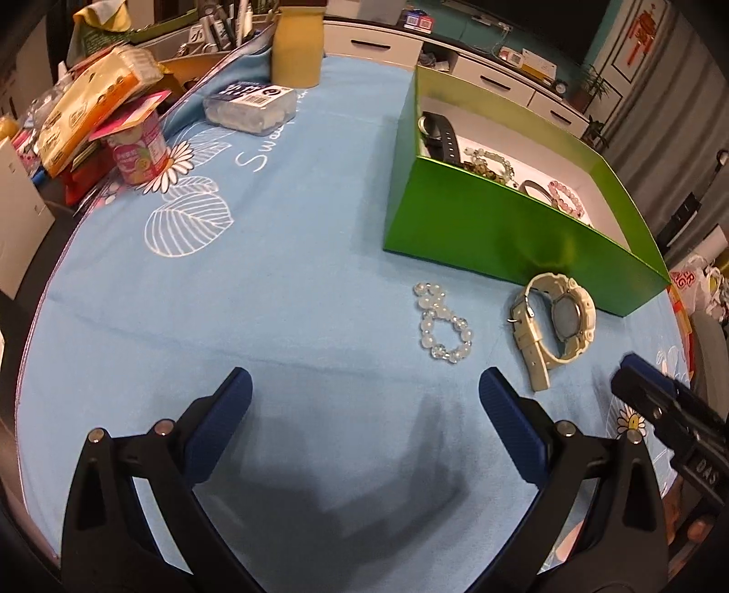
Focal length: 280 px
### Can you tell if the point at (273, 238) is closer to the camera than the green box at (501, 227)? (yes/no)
No

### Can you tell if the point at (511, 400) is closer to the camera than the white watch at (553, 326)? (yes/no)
Yes

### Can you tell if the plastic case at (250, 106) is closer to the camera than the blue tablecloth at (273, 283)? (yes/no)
No

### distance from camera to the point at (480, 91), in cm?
Roughly 22.9 cm

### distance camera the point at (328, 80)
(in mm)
Roughly 321 mm

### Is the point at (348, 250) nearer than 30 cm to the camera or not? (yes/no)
Yes

